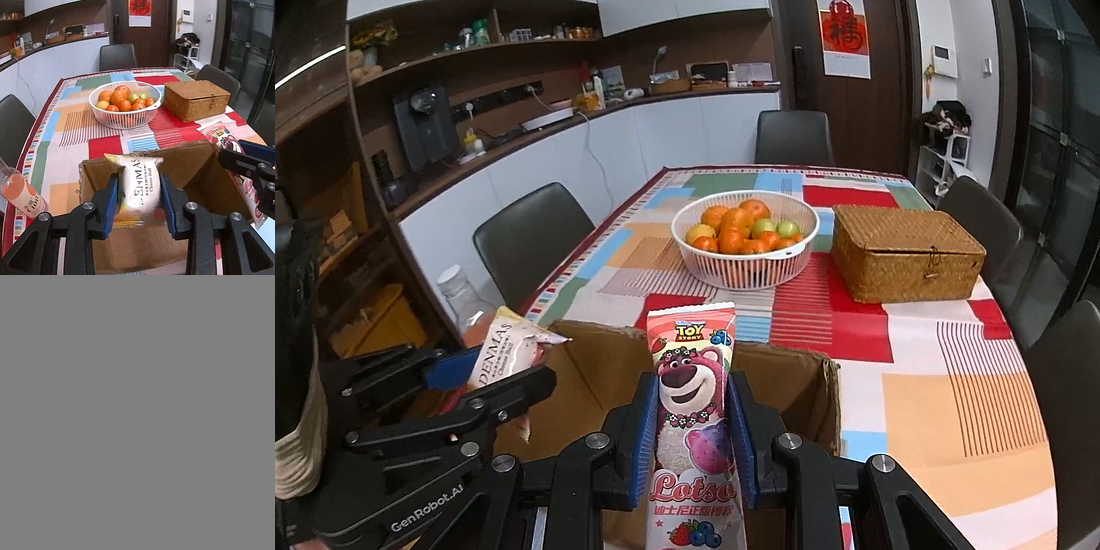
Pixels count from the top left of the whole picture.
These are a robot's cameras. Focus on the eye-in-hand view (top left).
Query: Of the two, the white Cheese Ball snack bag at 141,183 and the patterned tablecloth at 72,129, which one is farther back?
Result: patterned tablecloth
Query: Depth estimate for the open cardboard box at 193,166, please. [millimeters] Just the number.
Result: 259
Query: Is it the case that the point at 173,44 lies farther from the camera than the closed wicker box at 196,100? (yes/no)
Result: yes
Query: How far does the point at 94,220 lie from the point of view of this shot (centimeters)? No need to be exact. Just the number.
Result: 7
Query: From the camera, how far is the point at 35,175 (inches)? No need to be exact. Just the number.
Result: 14
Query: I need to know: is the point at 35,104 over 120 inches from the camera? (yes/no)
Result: no
